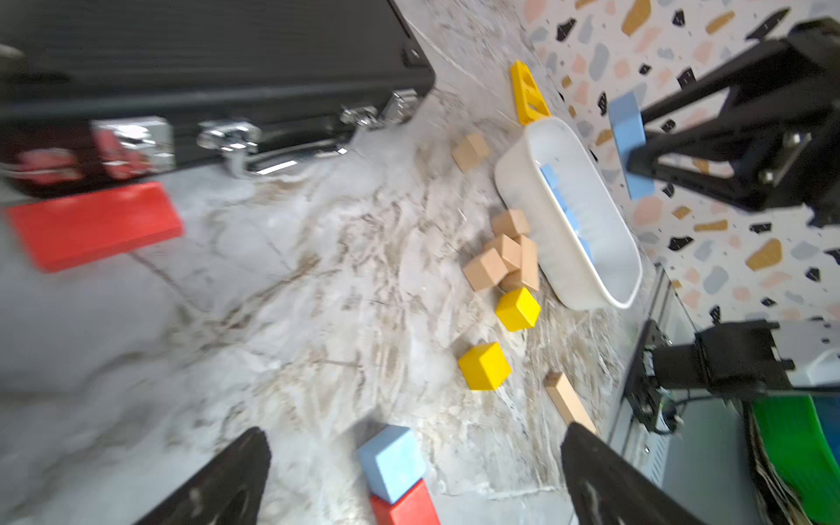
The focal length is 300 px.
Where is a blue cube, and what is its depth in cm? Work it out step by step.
Location: (389, 454)
Edges: (368, 482), (418, 443)
Size in the image = √((418 - 368)² + (482 - 443)²) = 63 px
True size ≈ 4.0 cm
Depth = focal length · true size / size in the image = 300 · 4.0 / 63 = 19.0 cm
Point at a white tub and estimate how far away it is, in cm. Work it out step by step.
Location: (587, 285)
Edges: (523, 134), (619, 308)
Size in the image = √((619 - 523)² + (308 - 134)²) = 199 px
True size ≈ 21.9 cm
Depth = focal length · true size / size in the image = 300 · 21.9 / 199 = 33.0 cm
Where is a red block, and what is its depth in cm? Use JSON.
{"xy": [74, 230], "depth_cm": 14.9}
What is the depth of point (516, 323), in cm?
31.3
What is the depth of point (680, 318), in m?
0.649
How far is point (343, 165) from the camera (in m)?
0.271
